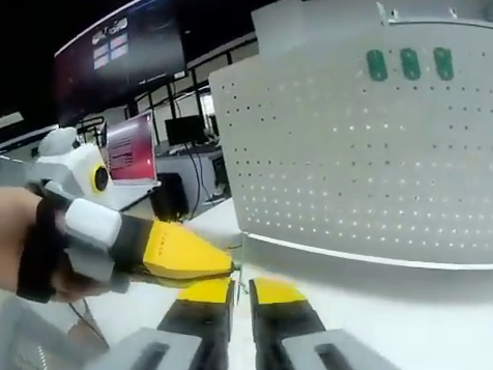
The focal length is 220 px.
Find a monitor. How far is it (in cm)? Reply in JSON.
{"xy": [187, 129], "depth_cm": 289.9}
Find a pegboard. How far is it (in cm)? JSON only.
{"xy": [383, 153], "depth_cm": 26.0}
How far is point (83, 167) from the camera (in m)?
0.142
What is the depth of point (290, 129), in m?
0.347
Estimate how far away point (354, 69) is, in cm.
24.8
